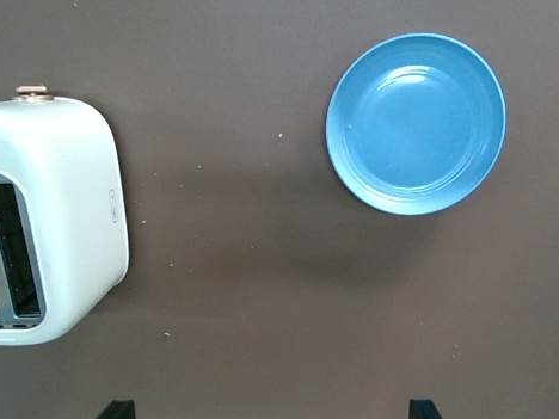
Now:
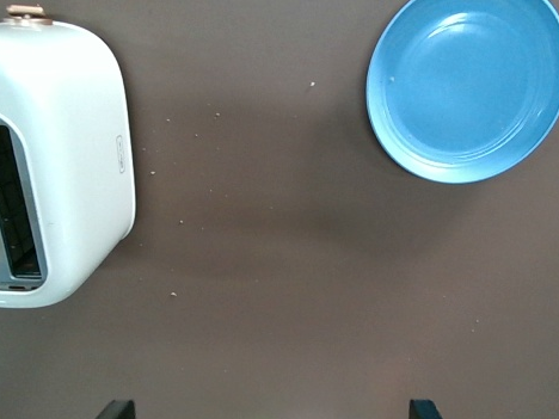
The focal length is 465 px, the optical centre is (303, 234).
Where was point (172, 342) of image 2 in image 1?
[168, 381]
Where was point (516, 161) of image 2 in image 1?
[469, 191]
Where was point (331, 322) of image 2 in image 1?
[317, 355]
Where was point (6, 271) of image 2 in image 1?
[10, 311]
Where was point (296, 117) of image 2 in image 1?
[269, 165]
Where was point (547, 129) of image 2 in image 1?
[492, 161]
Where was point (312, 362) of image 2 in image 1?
[302, 395]
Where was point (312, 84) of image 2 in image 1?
[280, 135]
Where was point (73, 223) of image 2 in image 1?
[68, 265]
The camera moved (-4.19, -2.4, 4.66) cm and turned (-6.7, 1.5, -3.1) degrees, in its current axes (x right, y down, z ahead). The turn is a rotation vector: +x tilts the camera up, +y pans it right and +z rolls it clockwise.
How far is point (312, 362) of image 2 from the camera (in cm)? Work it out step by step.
In image 1: (302, 395)
Lens distortion: small
With the camera's turn undone = (302, 395) rotated by (6.7, -1.5, 3.1) degrees = (283, 336)
Shift in x = 283 - 312 = -29 px
Pixels from centre = 283 - 303 = -20 px
Depth = (focal length × move right - pixels from centre × move ahead) / shift = (465 × (-4.19) - (-20) × 4.66) / (-29) = (-1948.35 - (-93.2)) / (-29) = -1855.15 / (-29) = 64.0 cm
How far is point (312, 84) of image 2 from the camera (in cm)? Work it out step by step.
In image 1: (280, 135)
Lens distortion: small
With the camera's turn undone = (280, 135) rotated by (6.7, -1.5, 3.1) degrees = (274, 75)
Shift in x = 274 - 312 = -38 px
Pixels from centre = 274 - 303 = -29 px
Depth = (focal length × move right - pixels from centre × move ahead) / shift = (465 × (-4.19) - (-29) × 4.66) / (-38) = (-1948.35 - (-135.14)) / (-38) = -1813.21 / (-38) = 47.7 cm
